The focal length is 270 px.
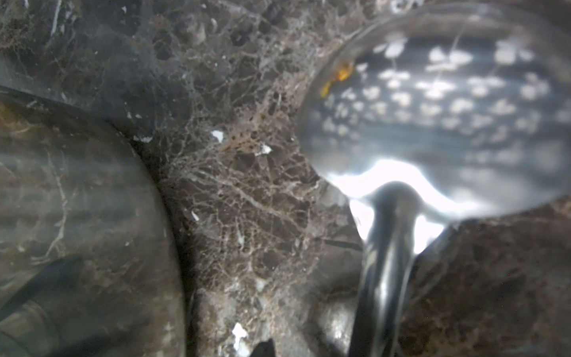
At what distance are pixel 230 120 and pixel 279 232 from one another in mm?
56

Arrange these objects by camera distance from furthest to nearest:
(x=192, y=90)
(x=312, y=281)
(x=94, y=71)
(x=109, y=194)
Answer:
(x=94, y=71), (x=192, y=90), (x=109, y=194), (x=312, y=281)

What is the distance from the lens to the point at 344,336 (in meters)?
0.094

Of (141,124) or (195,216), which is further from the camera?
(141,124)

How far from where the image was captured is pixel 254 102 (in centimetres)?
12.6

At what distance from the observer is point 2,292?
0.088m

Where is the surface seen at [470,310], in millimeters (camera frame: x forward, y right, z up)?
(75, 58, -39)

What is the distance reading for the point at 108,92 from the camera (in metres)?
0.185

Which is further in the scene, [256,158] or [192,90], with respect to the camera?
[192,90]

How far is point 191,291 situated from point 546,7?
17.0cm

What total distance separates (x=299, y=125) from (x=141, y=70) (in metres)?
0.123

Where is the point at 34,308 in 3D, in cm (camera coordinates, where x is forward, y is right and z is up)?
(9.2, -7.9, -3.9)

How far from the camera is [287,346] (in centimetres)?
10.6

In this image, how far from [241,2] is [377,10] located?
0.067 m

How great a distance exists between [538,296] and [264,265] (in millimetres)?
95

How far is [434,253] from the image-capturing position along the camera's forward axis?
0.082 m

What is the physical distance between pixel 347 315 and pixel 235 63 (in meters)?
0.115

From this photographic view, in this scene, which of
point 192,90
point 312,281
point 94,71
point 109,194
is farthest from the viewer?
point 94,71

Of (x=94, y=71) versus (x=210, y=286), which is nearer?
(x=210, y=286)

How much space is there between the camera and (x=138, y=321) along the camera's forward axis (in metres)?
0.112

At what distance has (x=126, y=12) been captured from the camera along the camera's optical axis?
181 mm

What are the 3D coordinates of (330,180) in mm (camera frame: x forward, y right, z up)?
(82, 14, -1)

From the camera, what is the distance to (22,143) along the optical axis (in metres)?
0.115
